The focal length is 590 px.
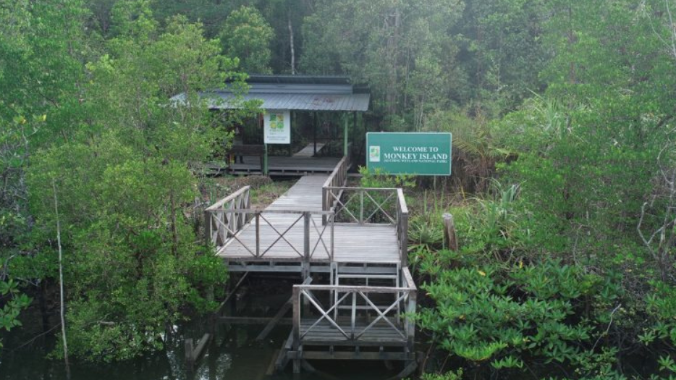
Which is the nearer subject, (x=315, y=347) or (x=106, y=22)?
(x=315, y=347)

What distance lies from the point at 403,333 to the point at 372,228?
4.09 metres

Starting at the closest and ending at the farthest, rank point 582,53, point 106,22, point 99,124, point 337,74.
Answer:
point 582,53 → point 99,124 → point 337,74 → point 106,22

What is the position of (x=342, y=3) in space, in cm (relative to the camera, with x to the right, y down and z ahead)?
(20, -709, 2268)

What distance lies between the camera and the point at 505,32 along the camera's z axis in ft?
81.9

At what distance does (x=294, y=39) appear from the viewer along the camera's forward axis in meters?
30.4

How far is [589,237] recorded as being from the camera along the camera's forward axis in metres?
8.63

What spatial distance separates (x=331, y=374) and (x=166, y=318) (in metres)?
2.92

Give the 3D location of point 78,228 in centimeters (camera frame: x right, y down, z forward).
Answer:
(-434, 65, 1013)

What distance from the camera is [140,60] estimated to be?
43.0 feet

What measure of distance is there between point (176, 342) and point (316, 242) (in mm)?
3584

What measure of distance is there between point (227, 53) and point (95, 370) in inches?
761

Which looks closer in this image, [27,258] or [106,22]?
[27,258]

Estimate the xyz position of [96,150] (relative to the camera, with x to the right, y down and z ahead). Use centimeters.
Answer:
(-414, -68, 1040)

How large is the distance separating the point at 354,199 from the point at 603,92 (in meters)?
7.33

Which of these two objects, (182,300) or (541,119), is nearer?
(182,300)

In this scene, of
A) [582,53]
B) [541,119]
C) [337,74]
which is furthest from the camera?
[337,74]

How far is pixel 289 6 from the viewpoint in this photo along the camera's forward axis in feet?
96.3

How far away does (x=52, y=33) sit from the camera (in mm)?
11568

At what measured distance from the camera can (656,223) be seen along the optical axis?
837cm

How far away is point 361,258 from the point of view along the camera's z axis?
11135mm

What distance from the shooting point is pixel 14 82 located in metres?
11.3

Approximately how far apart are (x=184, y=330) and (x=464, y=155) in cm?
849
